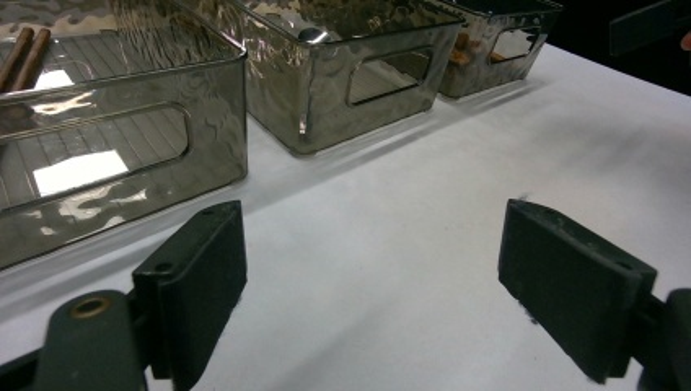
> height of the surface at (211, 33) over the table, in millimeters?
72 mm
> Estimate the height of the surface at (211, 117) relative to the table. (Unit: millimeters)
50 mm
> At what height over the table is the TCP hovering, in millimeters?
67 mm
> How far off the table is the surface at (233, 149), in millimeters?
26 mm
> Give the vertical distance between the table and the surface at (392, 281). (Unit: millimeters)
0 mm
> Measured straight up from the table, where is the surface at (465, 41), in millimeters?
57 mm
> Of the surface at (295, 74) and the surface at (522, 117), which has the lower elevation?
the surface at (522, 117)
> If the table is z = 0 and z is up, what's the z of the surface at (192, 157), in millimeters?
30 mm
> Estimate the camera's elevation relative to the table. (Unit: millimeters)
147 mm
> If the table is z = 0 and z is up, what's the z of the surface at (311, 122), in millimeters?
29 mm
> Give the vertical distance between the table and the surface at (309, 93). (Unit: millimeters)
49 mm
